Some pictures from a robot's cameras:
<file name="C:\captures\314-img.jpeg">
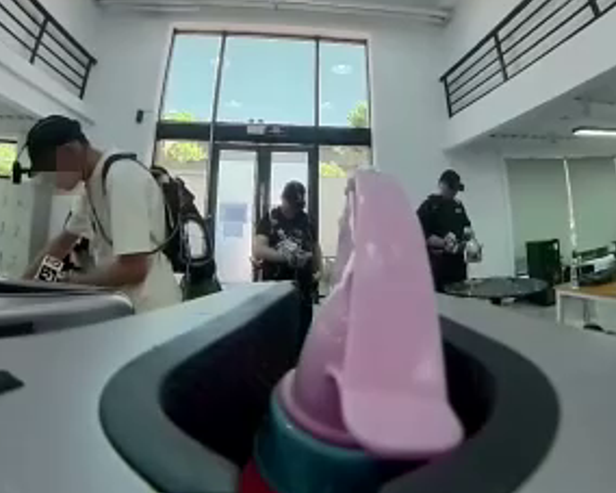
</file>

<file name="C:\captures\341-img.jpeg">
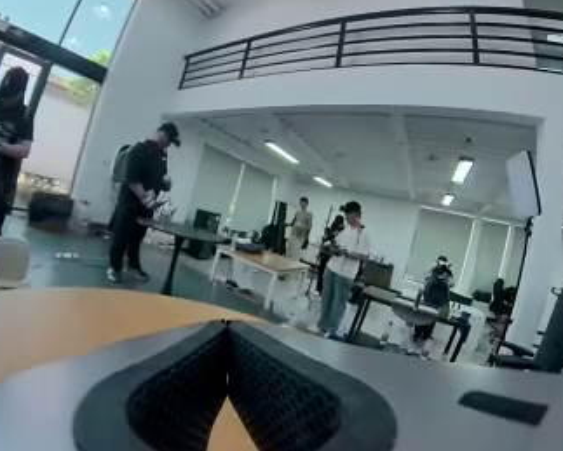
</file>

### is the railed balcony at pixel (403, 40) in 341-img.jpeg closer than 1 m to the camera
no

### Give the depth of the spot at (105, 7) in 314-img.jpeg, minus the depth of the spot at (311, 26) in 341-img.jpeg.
1.21 m

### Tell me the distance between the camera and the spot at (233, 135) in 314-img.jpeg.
approx. 4.47 m

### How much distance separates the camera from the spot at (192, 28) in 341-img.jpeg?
approx. 3.68 m

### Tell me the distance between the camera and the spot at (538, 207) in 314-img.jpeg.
approx. 4.60 m

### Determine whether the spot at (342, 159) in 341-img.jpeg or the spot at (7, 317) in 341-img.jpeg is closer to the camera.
the spot at (7, 317) in 341-img.jpeg

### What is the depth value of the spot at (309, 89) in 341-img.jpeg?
approx. 2.61 m

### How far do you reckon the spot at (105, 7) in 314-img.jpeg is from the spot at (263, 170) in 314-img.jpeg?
approx. 3.77 m

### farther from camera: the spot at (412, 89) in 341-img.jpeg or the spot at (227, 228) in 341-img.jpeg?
the spot at (227, 228) in 341-img.jpeg

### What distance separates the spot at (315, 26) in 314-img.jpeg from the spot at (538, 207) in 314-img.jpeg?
approx. 4.63 m

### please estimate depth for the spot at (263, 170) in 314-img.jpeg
approx. 4.58 m

